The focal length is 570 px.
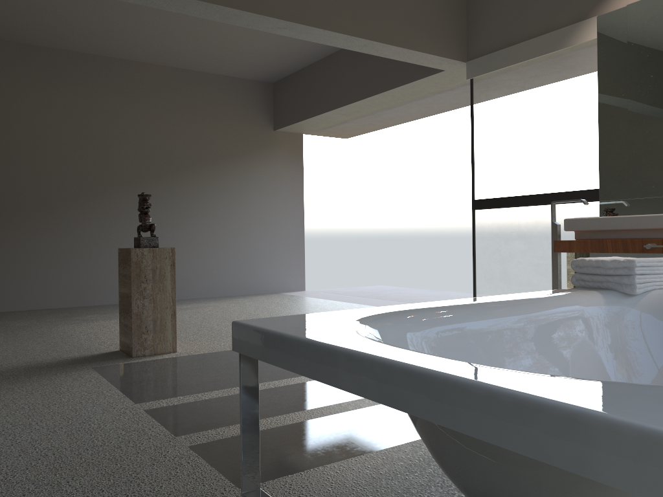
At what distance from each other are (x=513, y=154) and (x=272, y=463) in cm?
637

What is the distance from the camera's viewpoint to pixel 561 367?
202 centimetres

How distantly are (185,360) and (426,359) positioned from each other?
9.06ft

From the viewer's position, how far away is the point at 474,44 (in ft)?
16.7

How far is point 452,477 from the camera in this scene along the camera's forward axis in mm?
1304

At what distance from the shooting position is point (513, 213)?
24.4 ft

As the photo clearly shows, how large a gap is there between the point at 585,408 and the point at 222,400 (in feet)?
6.98

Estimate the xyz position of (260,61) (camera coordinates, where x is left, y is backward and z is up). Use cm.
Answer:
(89, -721, 228)

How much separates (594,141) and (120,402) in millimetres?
5909

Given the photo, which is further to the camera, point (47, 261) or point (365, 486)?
point (47, 261)

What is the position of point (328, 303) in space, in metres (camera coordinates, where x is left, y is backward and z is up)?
(0.03, -6.66, -0.71)

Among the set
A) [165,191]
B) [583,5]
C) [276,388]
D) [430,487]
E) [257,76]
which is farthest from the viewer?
[257,76]

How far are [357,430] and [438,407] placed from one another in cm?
133

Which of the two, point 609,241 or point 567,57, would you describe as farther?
point 567,57

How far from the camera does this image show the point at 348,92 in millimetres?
6691

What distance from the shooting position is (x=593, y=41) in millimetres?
9296

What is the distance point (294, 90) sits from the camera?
7.71 meters

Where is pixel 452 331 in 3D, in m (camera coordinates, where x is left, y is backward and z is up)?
(-0.38, -1.81, -0.28)

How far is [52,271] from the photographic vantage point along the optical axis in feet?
21.6

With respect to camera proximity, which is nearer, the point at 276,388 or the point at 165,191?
the point at 276,388

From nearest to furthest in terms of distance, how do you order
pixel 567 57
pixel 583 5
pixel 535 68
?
pixel 583 5
pixel 567 57
pixel 535 68

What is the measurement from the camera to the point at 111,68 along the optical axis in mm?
6964

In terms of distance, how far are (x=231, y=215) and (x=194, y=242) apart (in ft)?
2.11
